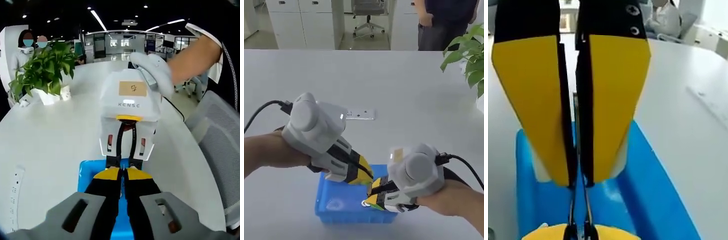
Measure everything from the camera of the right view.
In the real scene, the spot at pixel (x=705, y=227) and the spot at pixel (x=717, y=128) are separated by 209 millimetres, point to point.
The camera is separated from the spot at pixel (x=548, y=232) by 82 millimetres.
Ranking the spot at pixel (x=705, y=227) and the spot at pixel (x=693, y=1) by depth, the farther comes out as the spot at pixel (x=693, y=1).
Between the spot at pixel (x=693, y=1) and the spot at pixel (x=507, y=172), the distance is 4452 millimetres.
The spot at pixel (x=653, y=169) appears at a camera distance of 165 millimetres.
